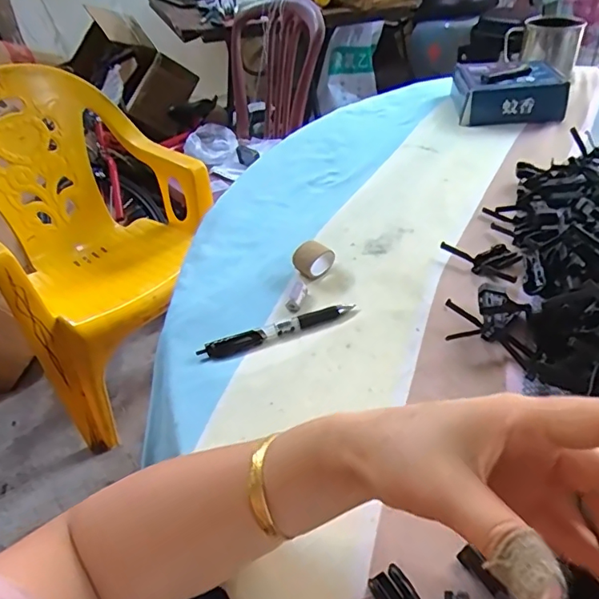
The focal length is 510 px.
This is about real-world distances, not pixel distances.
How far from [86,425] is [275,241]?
1085mm

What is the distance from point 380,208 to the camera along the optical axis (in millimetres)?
605

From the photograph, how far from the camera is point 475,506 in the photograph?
0.649 feet

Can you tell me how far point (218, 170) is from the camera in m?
1.722

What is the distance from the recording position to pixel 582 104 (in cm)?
80.0

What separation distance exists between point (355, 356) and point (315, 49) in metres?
1.266

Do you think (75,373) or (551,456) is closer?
(551,456)

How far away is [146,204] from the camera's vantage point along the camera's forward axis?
2.219 metres

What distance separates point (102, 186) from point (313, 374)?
6.128 feet

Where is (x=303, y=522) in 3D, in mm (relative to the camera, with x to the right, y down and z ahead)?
(2, 119, 273)

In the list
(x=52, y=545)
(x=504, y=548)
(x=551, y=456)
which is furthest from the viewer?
(x=52, y=545)

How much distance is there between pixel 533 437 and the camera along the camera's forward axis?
20.5cm

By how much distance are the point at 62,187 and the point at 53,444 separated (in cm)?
76.2

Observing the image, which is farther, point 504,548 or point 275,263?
point 275,263

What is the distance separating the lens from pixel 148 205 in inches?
87.63

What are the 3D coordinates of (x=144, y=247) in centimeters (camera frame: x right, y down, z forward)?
(-46.1, -15.4, 152.3)

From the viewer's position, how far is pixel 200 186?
1409 millimetres

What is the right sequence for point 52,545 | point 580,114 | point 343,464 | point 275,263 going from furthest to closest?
point 580,114, point 275,263, point 52,545, point 343,464

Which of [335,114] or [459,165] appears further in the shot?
[335,114]

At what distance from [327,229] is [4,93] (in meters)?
1.336

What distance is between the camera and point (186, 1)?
2010mm

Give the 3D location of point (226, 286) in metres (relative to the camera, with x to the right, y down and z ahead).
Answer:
(-0.074, -0.013, 0.516)

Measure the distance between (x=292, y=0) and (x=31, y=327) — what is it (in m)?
1.185
